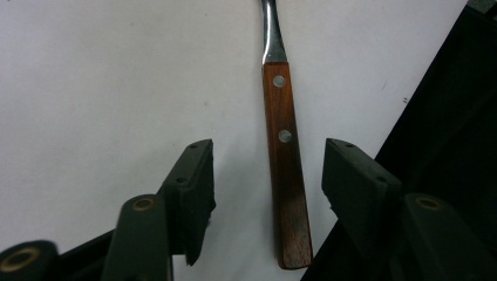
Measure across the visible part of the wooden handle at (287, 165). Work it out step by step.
True span ≈ 1.4 cm
Edge pixels: (271, 167), (300, 164)
Span in the image = √((300 − 271)² + (167 − 164)²) = 29 px
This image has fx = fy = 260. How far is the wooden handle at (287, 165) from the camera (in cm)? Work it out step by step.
Depth = focal length × true span / span in the image = 260 × 1.4 / 29 = 12.6 cm
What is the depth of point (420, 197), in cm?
6.8
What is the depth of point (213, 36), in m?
0.133
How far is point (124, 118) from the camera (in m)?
0.126
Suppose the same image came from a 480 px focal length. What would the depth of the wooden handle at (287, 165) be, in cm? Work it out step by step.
Depth = focal length × true span / span in the image = 480 × 1.4 / 29 = 23.2 cm
